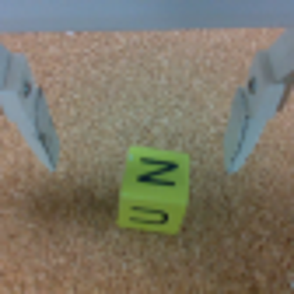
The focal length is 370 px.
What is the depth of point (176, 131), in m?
0.258
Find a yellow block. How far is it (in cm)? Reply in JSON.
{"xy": [152, 190], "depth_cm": 18.7}
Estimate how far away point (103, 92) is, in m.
0.274
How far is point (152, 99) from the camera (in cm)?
27.5
